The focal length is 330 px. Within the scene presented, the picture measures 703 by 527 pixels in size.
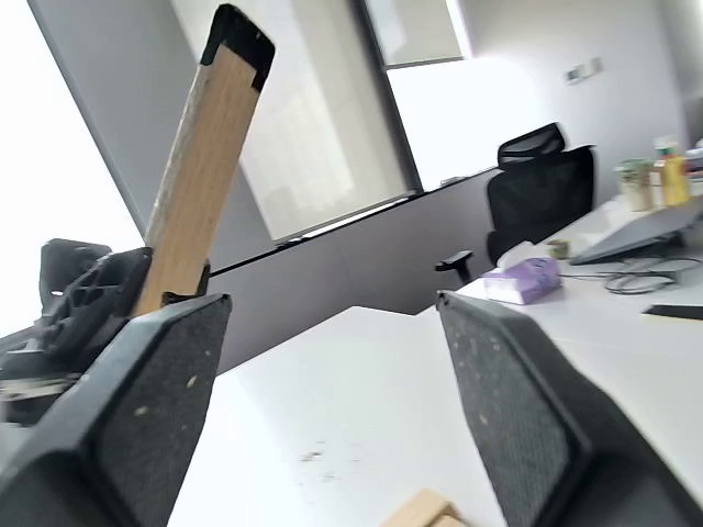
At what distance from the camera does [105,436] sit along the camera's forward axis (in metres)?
0.054

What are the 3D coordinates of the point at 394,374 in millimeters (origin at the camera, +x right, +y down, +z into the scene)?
(90, 160, 575)

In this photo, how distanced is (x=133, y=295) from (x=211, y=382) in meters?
0.128

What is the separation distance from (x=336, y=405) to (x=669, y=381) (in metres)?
0.424

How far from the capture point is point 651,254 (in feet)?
2.225

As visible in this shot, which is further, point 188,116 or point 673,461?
point 673,461

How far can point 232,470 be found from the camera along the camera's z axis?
0.482 meters

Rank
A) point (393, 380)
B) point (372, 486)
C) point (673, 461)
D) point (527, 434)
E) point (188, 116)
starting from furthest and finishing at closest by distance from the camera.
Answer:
point (393, 380) > point (372, 486) > point (673, 461) > point (188, 116) > point (527, 434)

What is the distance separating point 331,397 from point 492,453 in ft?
1.733

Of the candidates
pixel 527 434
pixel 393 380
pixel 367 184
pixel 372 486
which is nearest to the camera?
pixel 527 434

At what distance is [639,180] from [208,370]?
49.53 inches

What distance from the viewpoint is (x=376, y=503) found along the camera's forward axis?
1.152ft

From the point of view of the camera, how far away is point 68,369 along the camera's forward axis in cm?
17.5

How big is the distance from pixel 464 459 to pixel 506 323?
1.187ft

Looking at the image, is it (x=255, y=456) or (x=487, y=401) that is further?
(x=255, y=456)

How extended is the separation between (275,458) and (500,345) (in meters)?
0.487

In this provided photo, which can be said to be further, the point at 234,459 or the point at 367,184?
the point at 367,184

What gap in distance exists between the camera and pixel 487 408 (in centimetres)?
7.5

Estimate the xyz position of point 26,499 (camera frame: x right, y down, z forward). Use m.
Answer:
(-0.044, 0.030, 0.045)

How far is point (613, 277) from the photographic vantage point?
25.43 inches

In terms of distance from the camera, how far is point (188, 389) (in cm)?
7.8

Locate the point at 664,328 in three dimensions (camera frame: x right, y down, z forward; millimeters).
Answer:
(443, 64, 458)

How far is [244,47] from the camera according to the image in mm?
166
